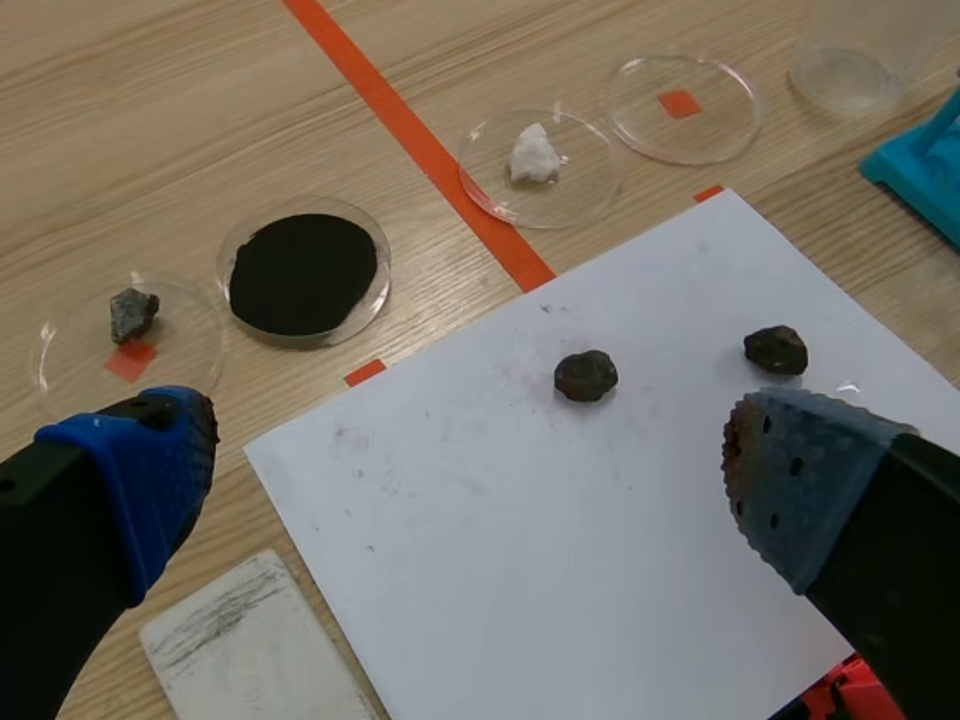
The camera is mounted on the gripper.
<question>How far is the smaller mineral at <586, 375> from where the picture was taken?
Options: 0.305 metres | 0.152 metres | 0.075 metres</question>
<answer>0.305 metres</answer>
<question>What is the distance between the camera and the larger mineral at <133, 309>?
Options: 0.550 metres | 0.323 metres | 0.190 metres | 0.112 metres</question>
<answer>0.323 metres</answer>
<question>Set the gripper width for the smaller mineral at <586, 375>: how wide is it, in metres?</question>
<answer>0.028 metres</answer>
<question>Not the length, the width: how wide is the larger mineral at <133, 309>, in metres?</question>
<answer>0.019 metres</answer>
